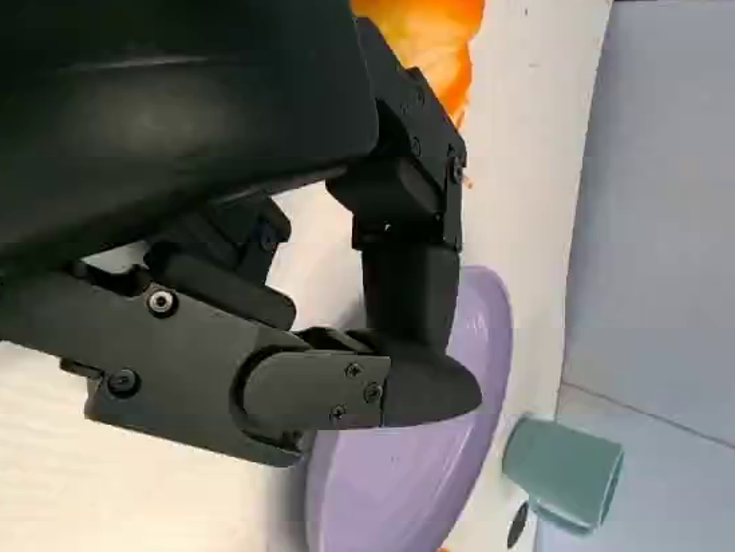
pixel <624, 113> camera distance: 0.473 m
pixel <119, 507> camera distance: 0.173 m
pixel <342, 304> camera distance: 0.242 m
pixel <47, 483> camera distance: 0.152 m
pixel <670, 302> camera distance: 0.494 m
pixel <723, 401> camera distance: 0.487 m
